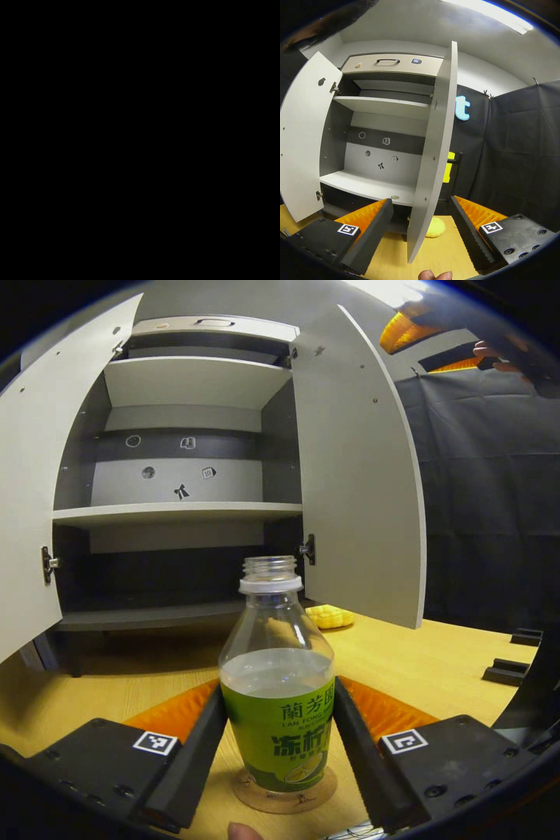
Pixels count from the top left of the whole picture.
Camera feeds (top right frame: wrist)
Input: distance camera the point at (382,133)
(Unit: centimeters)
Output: It's roughly 75.0 cm from the lens.
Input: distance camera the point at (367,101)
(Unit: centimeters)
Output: It's roughly 49.1 cm from the lens.
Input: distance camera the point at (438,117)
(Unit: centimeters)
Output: It's roughly 26.7 cm from the lens.
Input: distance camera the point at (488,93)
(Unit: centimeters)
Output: It's roughly 118.3 cm from the lens.
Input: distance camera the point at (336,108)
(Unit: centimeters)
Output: It's roughly 51.3 cm from the lens.
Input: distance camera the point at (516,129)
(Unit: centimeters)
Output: It's roughly 76.4 cm from the lens.
